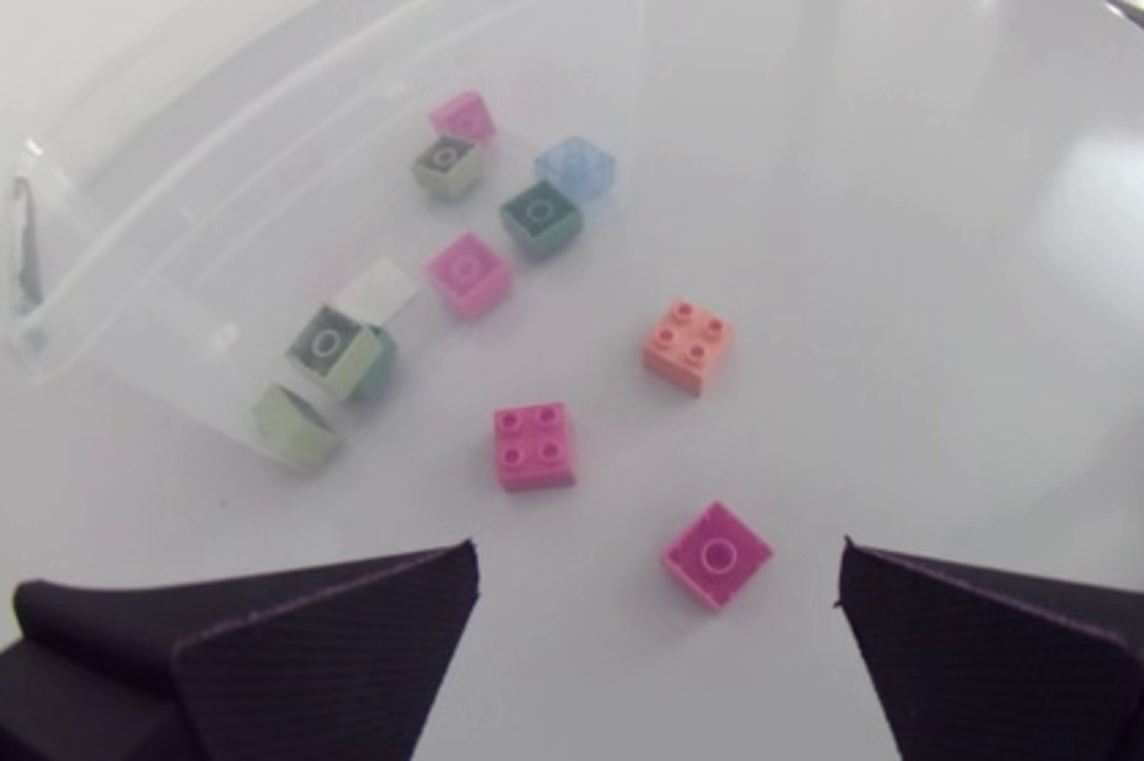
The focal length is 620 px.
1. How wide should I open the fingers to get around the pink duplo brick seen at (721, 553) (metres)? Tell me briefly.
Edge to edge, the pink duplo brick seen at (721, 553) spans 0.033 metres.
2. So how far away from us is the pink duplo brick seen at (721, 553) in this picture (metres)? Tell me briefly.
The pink duplo brick seen at (721, 553) lies at roughly 0.236 metres from the camera.
